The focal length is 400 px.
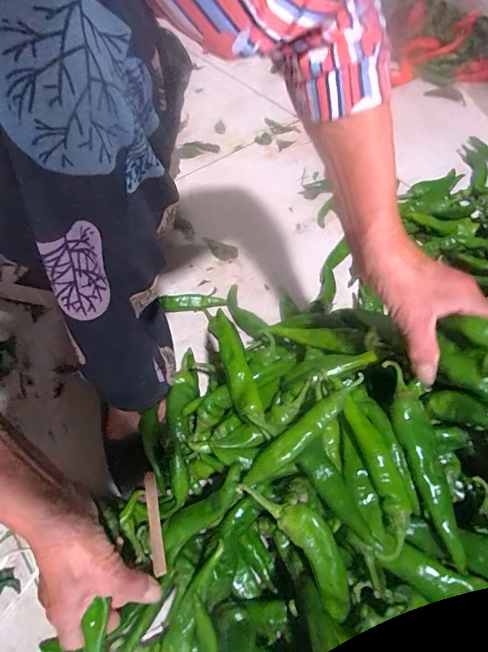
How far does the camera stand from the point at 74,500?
1.018 ft

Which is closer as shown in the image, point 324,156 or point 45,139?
point 45,139

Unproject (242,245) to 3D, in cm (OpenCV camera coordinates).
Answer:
(-0.2, -13.5, 66.9)

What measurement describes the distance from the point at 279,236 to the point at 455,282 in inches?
15.13

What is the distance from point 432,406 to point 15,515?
0.34 metres

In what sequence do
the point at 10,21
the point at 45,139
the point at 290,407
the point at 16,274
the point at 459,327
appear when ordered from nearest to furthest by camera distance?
the point at 10,21
the point at 45,139
the point at 459,327
the point at 290,407
the point at 16,274

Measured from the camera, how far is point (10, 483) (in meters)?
0.28

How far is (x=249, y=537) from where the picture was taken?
1.319 feet

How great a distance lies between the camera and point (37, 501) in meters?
0.28

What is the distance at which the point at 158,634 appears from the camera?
369mm

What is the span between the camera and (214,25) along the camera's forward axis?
21.1 centimetres

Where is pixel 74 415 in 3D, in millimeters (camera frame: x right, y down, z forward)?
(-213, 112, 504)

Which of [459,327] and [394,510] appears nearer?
[394,510]

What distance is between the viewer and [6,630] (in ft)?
1.24

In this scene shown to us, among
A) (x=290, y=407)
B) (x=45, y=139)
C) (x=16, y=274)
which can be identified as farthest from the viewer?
(x=16, y=274)

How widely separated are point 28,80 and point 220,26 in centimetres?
12.4

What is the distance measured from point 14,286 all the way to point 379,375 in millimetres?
513

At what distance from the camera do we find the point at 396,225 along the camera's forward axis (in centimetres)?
32.8

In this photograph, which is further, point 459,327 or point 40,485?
point 459,327

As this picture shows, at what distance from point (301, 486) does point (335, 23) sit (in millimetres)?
353

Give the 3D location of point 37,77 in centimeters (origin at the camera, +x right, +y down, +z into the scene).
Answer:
(-7.0, -8.4, 13.5)

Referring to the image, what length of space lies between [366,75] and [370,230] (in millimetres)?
114

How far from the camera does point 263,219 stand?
70.4 cm
